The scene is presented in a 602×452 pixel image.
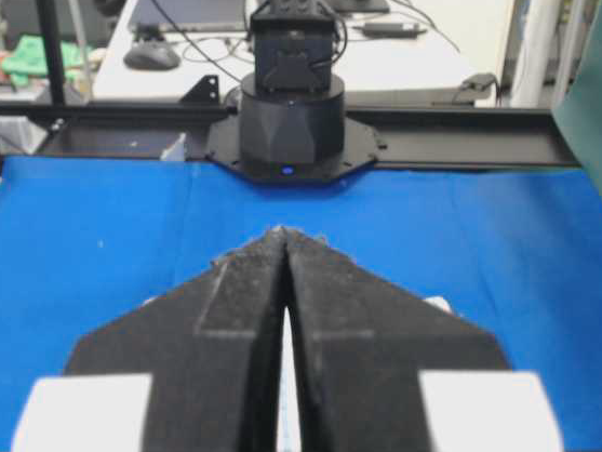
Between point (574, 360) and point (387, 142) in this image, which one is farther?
point (387, 142)

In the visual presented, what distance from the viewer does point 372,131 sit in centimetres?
91.5

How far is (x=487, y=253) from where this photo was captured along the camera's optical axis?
2.319 feet

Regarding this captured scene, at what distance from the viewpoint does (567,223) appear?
759 mm

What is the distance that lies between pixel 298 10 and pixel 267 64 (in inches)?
2.66

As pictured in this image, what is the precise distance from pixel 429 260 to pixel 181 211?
26.6 cm

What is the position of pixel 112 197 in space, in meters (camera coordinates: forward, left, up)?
(0.770, 0.208, 0.032)

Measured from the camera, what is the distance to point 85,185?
78.8cm

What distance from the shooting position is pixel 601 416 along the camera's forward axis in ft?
1.73

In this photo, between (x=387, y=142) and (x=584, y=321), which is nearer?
(x=584, y=321)

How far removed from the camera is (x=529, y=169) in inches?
34.17

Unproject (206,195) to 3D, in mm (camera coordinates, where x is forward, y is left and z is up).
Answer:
(782, 105, 35)

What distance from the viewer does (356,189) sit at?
0.81 m

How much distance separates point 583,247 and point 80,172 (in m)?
0.56

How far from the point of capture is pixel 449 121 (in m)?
0.96

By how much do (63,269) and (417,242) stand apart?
13.75 inches

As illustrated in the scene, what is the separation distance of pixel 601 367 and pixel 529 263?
145 mm

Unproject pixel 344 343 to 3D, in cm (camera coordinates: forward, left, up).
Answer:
(8.4, -0.5, -1.4)

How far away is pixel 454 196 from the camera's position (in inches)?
31.54

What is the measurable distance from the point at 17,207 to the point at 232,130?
0.29 metres
